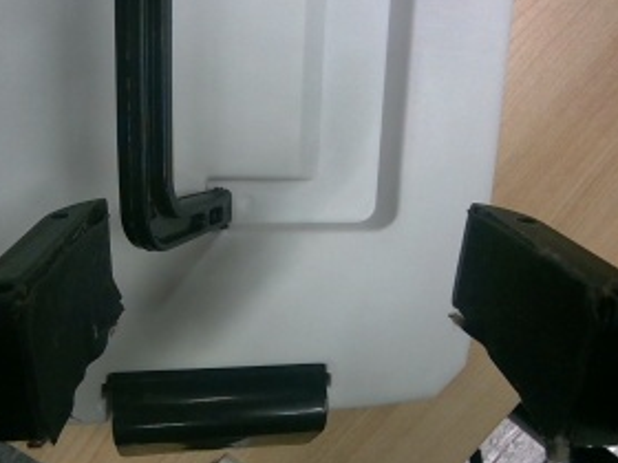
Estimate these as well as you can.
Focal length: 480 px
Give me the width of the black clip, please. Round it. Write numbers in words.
three centimetres
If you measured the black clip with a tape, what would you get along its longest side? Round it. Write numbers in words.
seven centimetres
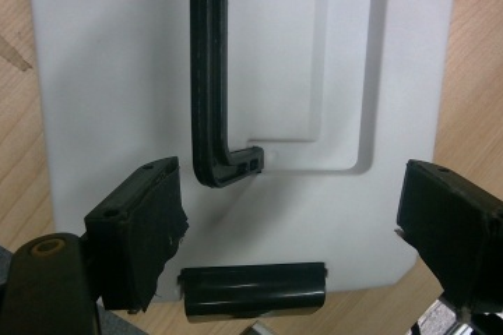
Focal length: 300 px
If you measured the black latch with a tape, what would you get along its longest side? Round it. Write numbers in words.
seven centimetres
